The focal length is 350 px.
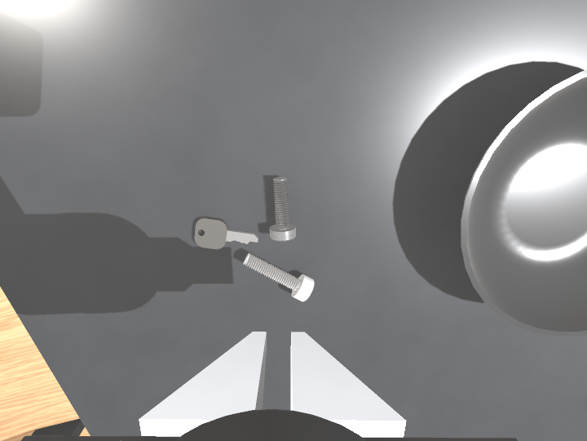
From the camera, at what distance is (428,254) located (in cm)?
21.8

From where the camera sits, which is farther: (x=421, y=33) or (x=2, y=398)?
(x=2, y=398)

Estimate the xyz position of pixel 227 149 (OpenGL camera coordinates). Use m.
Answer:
(-0.037, 0.039, -0.195)

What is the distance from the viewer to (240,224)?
209 mm

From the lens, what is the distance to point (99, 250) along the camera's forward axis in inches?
8.32

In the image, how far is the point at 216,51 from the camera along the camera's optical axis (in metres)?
0.18

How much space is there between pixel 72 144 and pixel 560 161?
10.72 inches

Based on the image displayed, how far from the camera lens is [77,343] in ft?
0.76

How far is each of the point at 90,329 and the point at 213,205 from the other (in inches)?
4.67

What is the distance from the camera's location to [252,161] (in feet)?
0.65

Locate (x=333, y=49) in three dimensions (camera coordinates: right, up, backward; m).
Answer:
(0.021, 0.088, -0.181)

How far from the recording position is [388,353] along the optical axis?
23.9 centimetres

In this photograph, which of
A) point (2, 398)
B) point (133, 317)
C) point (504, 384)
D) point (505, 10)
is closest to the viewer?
point (505, 10)

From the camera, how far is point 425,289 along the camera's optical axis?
225mm

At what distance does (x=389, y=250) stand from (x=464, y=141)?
0.247 feet

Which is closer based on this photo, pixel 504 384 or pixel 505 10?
pixel 505 10

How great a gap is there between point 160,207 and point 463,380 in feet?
0.78
